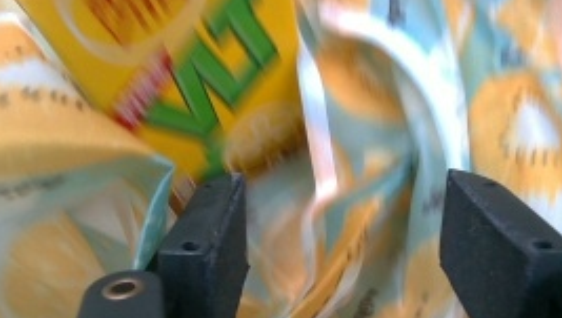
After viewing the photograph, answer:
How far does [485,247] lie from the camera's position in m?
0.078

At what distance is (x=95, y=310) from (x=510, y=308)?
0.062 meters

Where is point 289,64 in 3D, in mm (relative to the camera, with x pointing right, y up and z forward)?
(3, 27, 131)

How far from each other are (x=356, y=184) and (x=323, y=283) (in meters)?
0.030

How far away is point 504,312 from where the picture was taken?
71mm

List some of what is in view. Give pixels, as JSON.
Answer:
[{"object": "carton", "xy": [158, 24]}]

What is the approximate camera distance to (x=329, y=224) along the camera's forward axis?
0.113m

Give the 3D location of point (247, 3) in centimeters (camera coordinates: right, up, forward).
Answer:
(-0.9, 4.1, 12.3)

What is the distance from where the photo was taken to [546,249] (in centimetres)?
6.8

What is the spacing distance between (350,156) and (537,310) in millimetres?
62

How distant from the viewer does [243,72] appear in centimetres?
13.2

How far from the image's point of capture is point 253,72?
0.134 m

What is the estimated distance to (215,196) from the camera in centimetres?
9.3

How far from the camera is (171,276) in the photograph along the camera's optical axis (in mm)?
72
